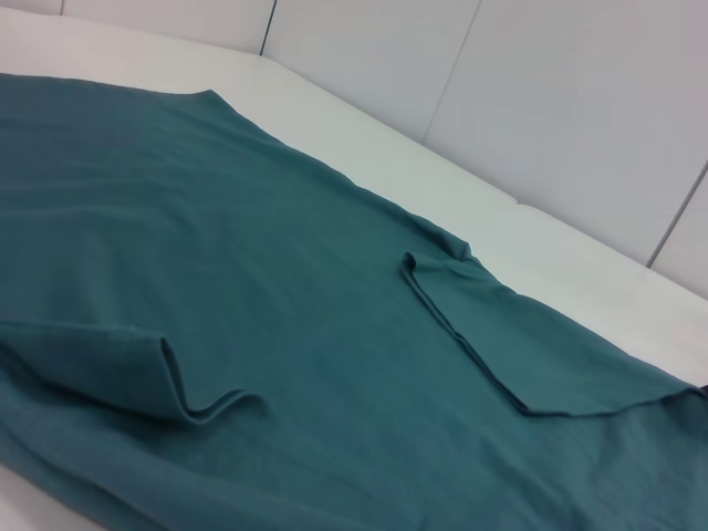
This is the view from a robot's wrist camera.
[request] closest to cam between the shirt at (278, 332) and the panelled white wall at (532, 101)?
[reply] the shirt
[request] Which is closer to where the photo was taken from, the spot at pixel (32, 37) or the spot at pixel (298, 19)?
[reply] the spot at pixel (32, 37)
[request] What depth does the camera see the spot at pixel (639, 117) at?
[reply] 87.1 cm
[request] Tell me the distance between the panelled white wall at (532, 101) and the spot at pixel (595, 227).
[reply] 19.9 cm
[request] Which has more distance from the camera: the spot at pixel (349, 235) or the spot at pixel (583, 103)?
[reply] the spot at pixel (583, 103)
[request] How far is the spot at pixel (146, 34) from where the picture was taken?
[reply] 105.6 cm
